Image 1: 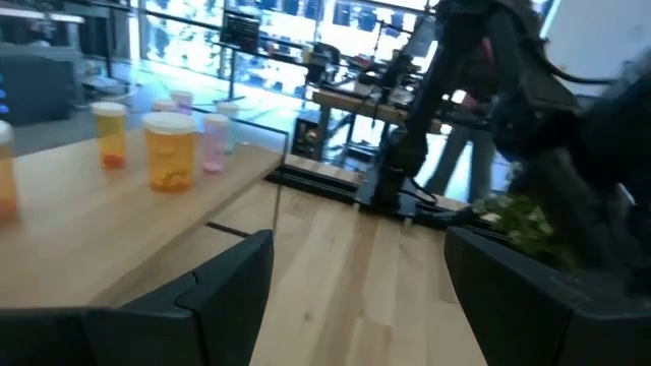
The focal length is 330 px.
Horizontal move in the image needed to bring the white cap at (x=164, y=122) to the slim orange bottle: left.
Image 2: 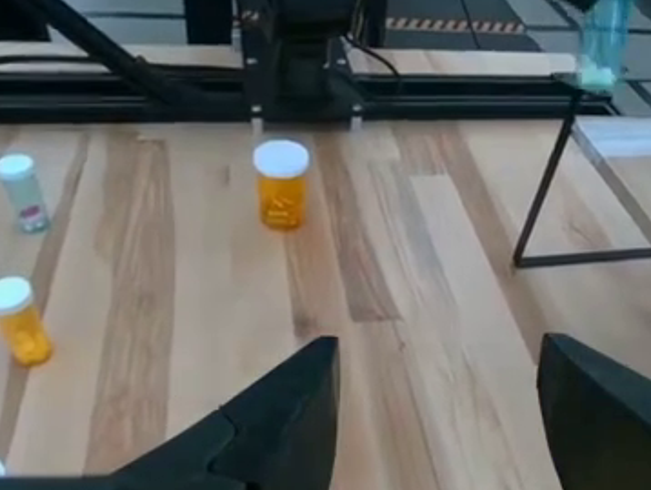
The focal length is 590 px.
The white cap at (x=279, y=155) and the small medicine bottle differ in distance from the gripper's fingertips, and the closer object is the small medicine bottle.
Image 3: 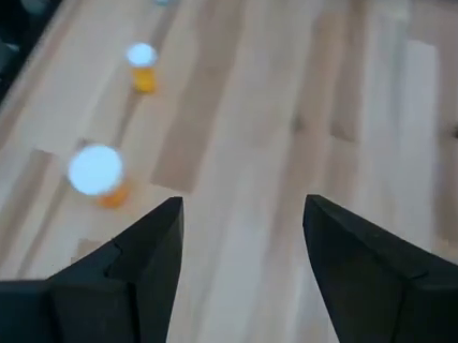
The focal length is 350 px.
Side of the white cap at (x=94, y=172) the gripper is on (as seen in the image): right
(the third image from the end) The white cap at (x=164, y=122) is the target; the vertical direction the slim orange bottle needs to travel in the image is up.
